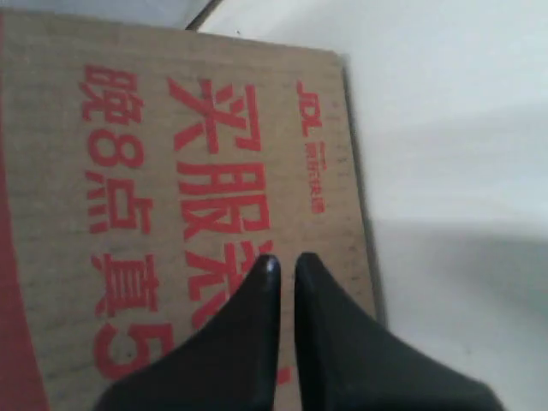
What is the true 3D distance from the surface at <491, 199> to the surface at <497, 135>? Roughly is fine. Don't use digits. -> Two centimetres
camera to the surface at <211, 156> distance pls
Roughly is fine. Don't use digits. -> Fifteen centimetres
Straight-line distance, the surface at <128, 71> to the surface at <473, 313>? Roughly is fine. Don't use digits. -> Fifteen centimetres
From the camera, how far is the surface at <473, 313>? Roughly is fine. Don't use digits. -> Sixteen centimetres
